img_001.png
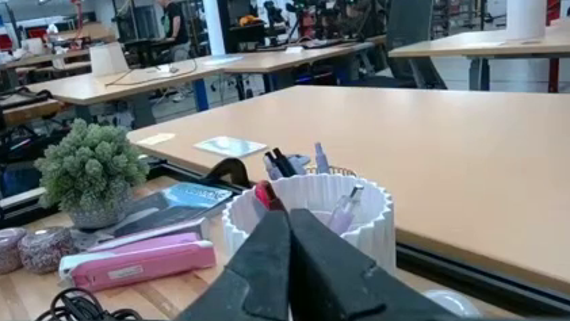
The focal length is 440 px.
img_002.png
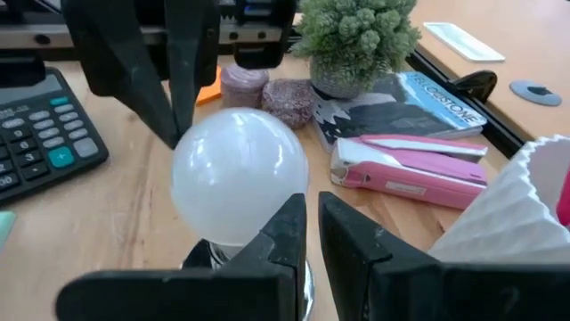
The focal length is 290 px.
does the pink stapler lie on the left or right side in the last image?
Right.
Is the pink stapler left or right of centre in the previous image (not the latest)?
Left.
